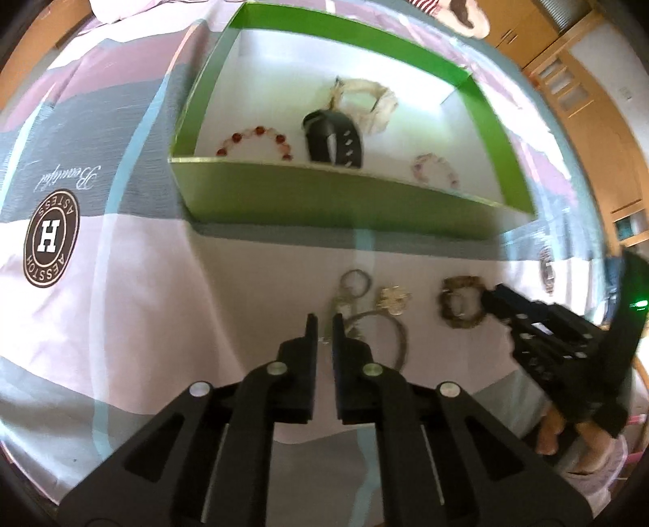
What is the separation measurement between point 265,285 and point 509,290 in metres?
0.210

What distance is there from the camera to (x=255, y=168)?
9.8 centimetres

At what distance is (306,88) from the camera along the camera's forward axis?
0.205m

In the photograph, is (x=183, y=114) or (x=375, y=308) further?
(x=375, y=308)

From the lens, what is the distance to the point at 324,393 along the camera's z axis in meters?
0.149

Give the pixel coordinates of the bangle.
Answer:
[390,337]

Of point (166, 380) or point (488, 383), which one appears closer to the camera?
point (166, 380)

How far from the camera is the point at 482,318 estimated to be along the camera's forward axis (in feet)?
0.671

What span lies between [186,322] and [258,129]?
0.498ft

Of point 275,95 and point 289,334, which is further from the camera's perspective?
point 275,95

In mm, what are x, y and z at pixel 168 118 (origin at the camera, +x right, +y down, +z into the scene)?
(-131, -117, 155)

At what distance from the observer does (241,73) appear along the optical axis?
0.188 metres

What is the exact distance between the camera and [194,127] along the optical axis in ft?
0.360

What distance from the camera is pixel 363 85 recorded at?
0.201 m

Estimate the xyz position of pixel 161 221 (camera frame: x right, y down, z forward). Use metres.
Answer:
(-0.109, -0.025, 0.141)

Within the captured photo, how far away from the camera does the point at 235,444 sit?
0.151 feet

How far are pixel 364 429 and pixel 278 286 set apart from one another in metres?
0.122

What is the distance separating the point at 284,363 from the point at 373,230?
0.422ft
